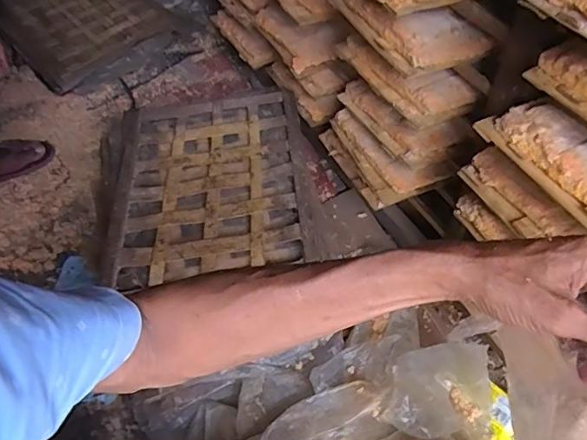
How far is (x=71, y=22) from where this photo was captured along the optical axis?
139.3 centimetres

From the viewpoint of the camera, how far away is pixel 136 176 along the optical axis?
3.096 feet

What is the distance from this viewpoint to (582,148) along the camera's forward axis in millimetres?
488

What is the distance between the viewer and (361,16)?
0.668 meters

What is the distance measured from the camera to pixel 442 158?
760mm

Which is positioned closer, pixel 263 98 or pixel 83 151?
pixel 263 98

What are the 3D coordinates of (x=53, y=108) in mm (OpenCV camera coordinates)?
(-640, -299, 1342)

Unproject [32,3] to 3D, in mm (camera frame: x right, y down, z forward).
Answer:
(-811, -673, 1557)

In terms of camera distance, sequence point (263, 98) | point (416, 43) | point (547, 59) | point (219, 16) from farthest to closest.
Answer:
point (219, 16) > point (263, 98) > point (416, 43) > point (547, 59)

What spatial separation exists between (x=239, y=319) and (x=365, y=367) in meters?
0.426

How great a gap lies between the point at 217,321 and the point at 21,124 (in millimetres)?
1183

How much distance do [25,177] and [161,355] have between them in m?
0.990

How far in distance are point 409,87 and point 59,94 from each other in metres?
1.035

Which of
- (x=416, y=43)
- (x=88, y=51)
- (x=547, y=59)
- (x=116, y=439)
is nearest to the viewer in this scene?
(x=547, y=59)

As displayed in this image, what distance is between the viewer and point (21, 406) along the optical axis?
27.1 cm

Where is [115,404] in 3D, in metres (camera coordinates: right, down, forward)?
(-0.307, 0.318, 0.878)

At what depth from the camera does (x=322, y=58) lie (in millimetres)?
902

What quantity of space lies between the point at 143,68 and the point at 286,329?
1.173m

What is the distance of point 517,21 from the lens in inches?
21.53

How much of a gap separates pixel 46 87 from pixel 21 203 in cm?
43.6

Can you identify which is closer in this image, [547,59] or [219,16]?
[547,59]

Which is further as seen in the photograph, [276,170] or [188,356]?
[276,170]

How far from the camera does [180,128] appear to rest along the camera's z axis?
98.6 cm
